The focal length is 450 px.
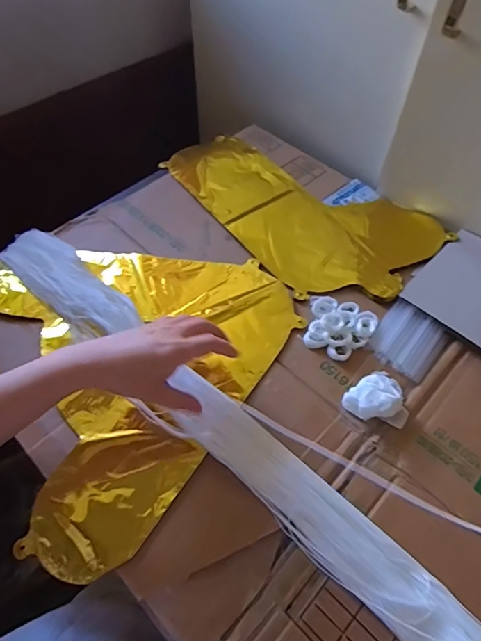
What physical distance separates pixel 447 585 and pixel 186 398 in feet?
0.90

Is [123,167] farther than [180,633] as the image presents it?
Yes

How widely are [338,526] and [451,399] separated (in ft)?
0.63

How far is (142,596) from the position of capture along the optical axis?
14.99 inches

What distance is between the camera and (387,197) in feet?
2.19

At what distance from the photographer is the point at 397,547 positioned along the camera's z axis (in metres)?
0.39

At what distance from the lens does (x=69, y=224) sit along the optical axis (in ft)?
2.08

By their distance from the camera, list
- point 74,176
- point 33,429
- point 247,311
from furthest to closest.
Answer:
point 74,176 → point 247,311 → point 33,429

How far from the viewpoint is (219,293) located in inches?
21.53

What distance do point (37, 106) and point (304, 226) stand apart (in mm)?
652

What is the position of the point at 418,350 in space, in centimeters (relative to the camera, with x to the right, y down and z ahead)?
(20.3, 3.4, 51.1)

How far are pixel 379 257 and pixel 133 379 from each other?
0.37 meters

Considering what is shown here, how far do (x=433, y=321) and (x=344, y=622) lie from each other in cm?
32.8

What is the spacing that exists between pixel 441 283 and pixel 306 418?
25.1 cm

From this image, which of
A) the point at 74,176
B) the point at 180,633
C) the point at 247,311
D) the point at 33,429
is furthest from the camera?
the point at 74,176

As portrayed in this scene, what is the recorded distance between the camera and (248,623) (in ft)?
1.23

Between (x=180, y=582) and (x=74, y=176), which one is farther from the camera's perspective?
(x=74, y=176)

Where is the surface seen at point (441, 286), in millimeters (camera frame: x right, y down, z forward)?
(250, -42, 556)

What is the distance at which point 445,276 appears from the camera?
0.56 metres

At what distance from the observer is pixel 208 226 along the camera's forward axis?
2.018ft

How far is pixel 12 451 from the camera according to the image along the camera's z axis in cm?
91.2

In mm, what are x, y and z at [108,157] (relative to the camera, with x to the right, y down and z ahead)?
(-327, -404, 1111)

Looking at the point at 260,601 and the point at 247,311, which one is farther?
the point at 247,311
